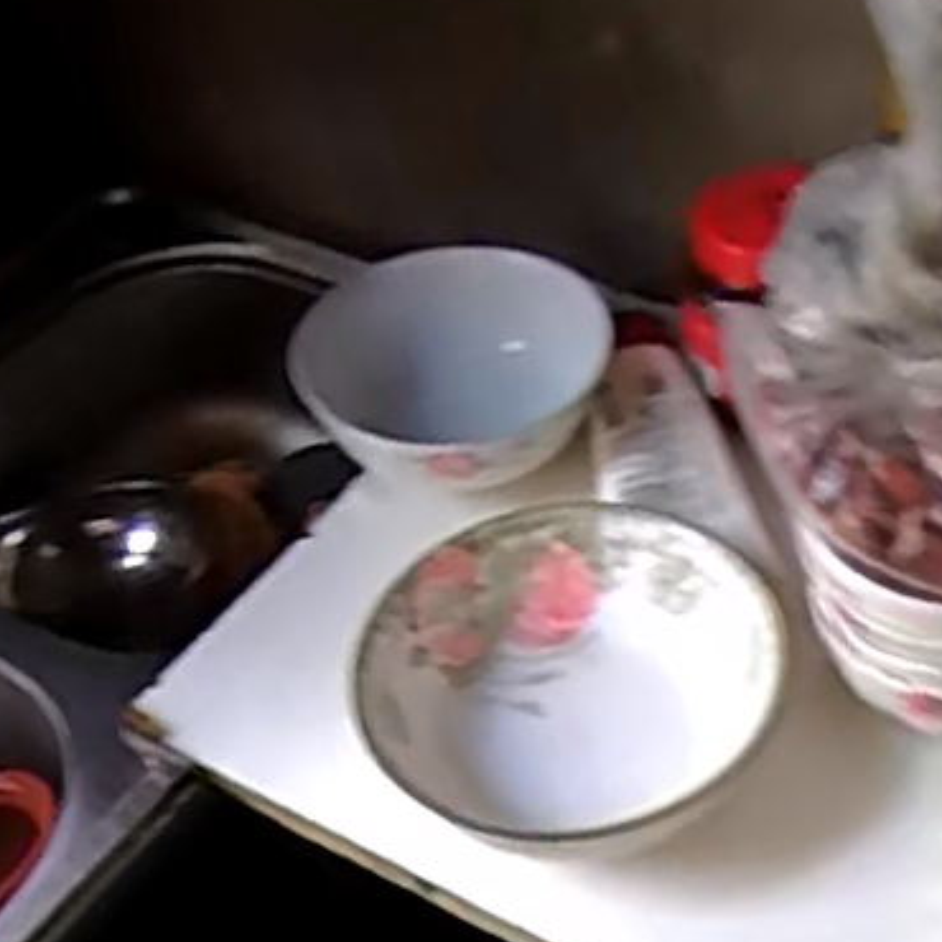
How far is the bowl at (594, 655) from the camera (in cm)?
64.3
